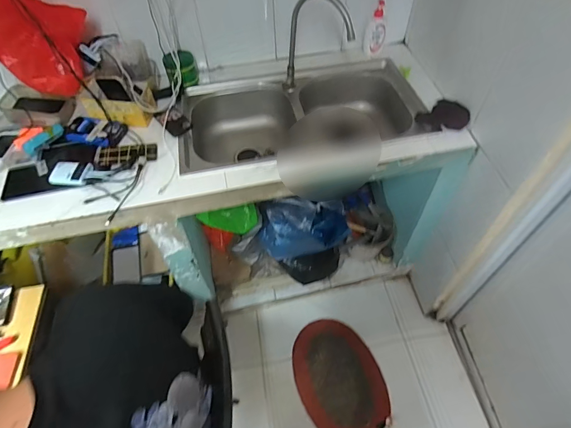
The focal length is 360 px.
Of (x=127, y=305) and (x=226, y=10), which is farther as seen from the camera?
(x=226, y=10)

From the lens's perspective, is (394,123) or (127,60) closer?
(127,60)

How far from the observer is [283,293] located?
61.08 inches

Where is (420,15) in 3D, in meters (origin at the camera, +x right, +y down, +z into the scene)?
(0.440, -0.650, 1.163)

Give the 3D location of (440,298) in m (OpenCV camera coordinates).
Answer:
(0.623, 0.339, 1.428)

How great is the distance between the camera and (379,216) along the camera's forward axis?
5.002ft

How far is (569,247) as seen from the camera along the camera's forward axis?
0.874 meters

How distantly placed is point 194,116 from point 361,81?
1.897 feet

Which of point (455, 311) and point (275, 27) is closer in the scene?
point (275, 27)

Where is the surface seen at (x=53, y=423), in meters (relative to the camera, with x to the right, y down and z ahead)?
(-0.279, 0.253, 0.428)

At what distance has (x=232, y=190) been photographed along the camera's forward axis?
38.11 inches

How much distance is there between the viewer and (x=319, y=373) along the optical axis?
4.646 ft

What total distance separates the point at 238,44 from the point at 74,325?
1.034 metres

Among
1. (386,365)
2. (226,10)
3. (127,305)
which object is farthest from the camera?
(386,365)

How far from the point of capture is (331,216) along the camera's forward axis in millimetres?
1396

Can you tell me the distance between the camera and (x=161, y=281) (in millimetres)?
1283

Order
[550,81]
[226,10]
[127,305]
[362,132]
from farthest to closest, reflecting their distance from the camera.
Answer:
[362,132] > [226,10] > [550,81] > [127,305]

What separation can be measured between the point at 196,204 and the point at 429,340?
1.133 metres

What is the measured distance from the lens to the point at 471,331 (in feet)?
4.452

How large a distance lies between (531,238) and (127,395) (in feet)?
3.426

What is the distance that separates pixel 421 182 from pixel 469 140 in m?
0.200

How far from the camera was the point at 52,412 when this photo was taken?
0.430 meters

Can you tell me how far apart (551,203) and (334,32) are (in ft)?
2.802
